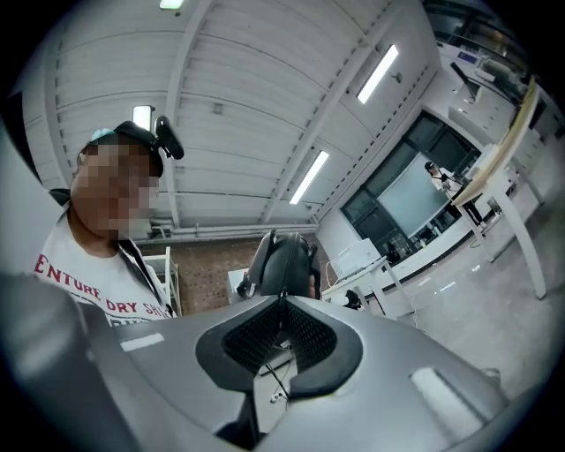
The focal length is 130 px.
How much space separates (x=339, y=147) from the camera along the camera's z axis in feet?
7.818

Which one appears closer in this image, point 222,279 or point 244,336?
point 244,336

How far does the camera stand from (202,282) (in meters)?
2.129

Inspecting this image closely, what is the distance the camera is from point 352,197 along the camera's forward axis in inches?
135.87

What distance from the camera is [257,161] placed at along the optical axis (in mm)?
2107

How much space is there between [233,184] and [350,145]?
252.4 centimetres

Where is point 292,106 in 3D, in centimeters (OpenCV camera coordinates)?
(14.3, -177.7, 154.2)

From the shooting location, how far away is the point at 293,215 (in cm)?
376.6

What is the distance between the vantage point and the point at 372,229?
3007 millimetres

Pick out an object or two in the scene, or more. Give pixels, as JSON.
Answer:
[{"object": "case", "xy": [284, 263]}]

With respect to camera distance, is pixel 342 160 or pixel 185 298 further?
pixel 342 160

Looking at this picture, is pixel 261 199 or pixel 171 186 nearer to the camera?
pixel 171 186

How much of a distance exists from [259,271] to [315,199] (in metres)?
3.574

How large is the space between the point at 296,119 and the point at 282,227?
2.374 metres

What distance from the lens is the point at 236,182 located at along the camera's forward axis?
228.0 centimetres

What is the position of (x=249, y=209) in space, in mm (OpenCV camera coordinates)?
(-756, -420, 2946)

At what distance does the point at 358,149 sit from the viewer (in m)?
2.552

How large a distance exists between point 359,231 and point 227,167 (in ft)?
11.223
